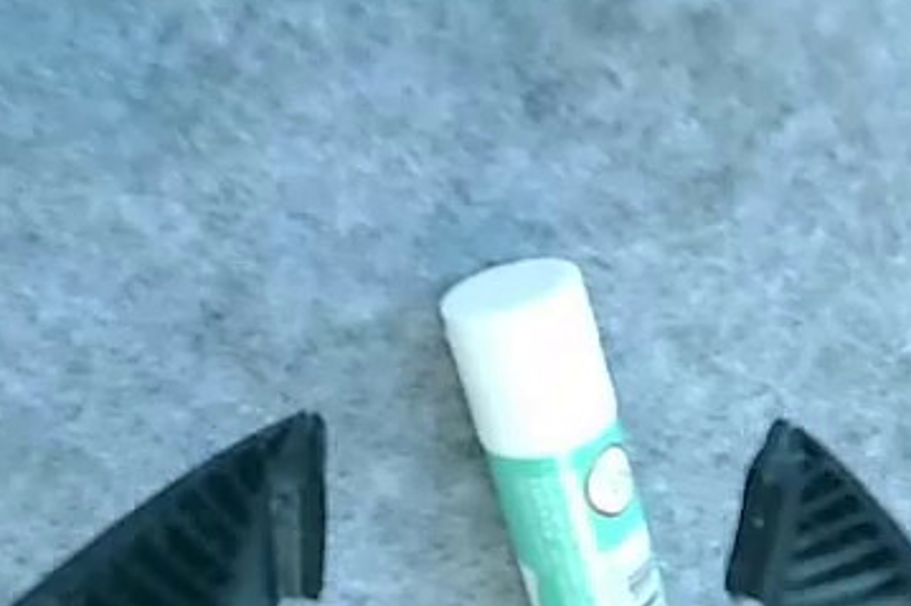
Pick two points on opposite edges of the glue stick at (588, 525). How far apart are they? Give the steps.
Actual size: about 1.9 cm
Edge pixels: (513, 549), (642, 509)
Apparent size = sqrt((642 - 513)^2 + (549 - 509)^2) = 135 px
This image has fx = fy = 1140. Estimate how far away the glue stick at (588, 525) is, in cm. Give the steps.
Depth = focal length * actual size / apparent size = 1140 * 1.9 / 135 = 16.0 cm
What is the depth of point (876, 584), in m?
0.10
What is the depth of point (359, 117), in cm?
15.7
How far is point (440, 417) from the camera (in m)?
0.17
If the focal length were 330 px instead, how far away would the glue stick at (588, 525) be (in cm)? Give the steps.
Depth = focal length * actual size / apparent size = 330 * 1.9 / 135 = 4.6 cm
